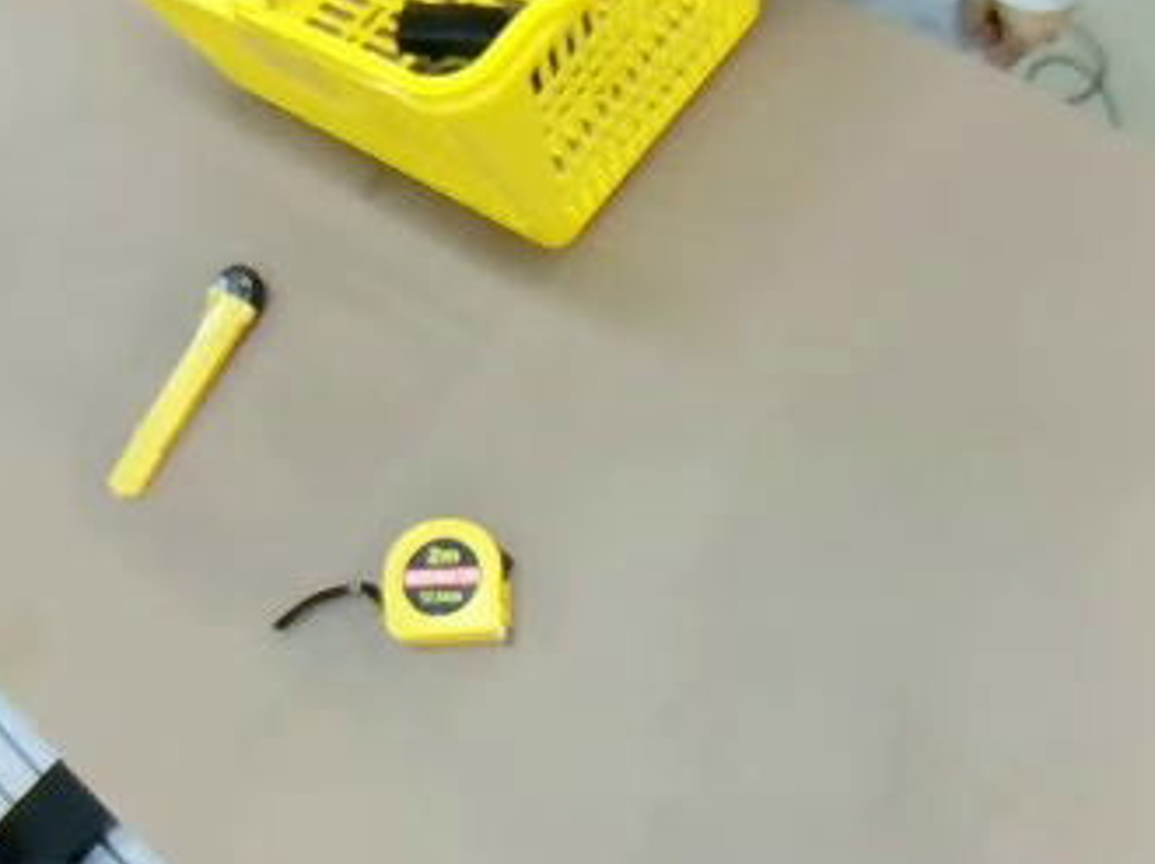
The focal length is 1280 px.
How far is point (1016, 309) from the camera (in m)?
0.596
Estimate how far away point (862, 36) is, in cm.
66.3
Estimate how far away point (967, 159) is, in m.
0.626
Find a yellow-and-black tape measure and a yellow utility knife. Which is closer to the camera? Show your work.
Yellow-and-black tape measure: pixel (442, 578), depth ~ 59.1 cm
Yellow utility knife: pixel (180, 386), depth ~ 67.1 cm
Depths: 59.1 < 67.1
Closer: yellow-and-black tape measure
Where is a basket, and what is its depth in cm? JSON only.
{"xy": [561, 134], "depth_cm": 57.1}
